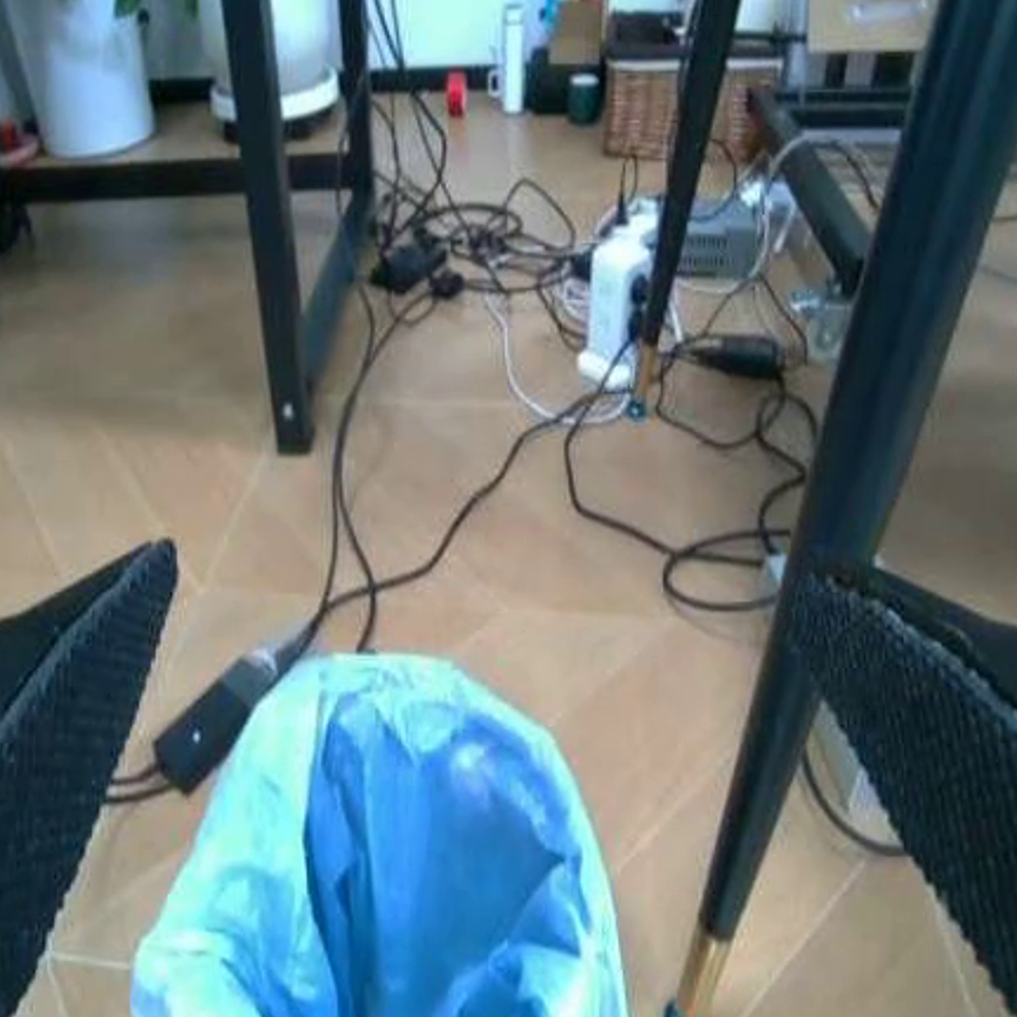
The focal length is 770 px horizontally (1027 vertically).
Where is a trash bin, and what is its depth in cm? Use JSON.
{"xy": [392, 890], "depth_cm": 52.0}
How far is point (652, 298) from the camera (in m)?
1.085
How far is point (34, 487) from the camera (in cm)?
114.8
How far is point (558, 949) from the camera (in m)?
0.406
